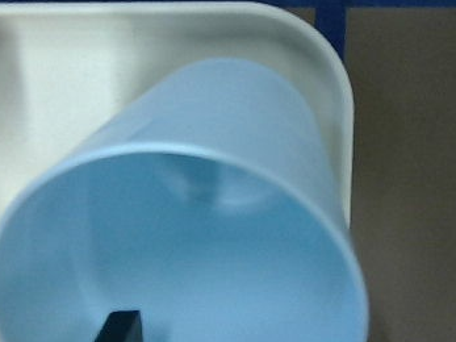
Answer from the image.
(1) I need to know whether the cup at pixel (192,215) is less than 0.03 metres from the hand's fingertips. (yes/no)
Solution: no
